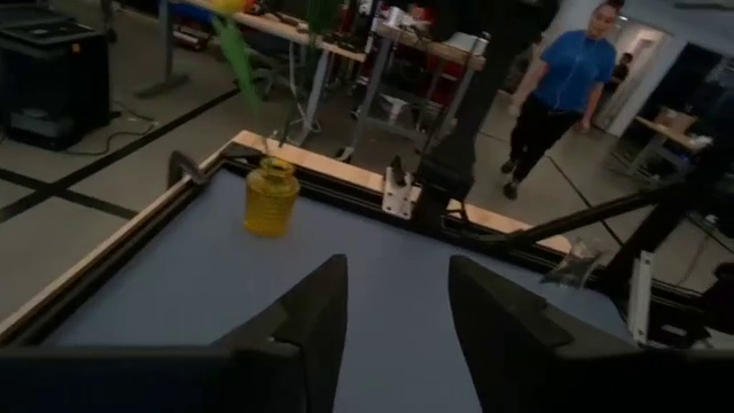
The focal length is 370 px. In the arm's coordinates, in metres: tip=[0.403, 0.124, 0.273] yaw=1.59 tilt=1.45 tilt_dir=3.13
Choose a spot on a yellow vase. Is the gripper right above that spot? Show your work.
Yellow vase: pixel (273, 187)
Where the gripper would land: below the image
Offset right in the image ≈ -0.098 m
Offset up in the image ≈ 0.366 m
Image right, in the arm's axes = (cos(yaw), sin(yaw)) = (cos(1.59), sin(1.59)) = (-0.019, 1.000)
Image up, in the arm's axes = (-sin(yaw), cos(yaw)) = (-1.000, -0.019)
Move = offset right × image right + offset up × image up = -0.098 × (-0.019, 1.000) + 0.366 × (-1.000, -0.019) = (-0.364, -0.105) m
Target = tip + move = (0.403, 0.124) + (-0.364, -0.105) = (0.039, 0.019) m
Distance to move = √((-0.364)² + (-0.105)²) = 0.379 m
Lined up (within 0.02 m)? 0.379 ≥ 0.02, so no
